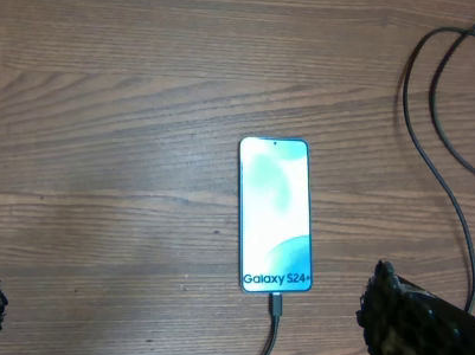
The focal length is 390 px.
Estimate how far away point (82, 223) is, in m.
0.379
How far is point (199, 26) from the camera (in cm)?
42.7
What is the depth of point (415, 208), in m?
0.435
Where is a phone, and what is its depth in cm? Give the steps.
Pixel: (274, 159)
Edge pixels: (275, 139), (275, 291)
Size in pixels = 291 - 139 = 152 px
Real size ≈ 15.8 cm
Distance from the camera = focal length * real size / size in pixels = 390 * 15.8 / 152 = 40.5 cm
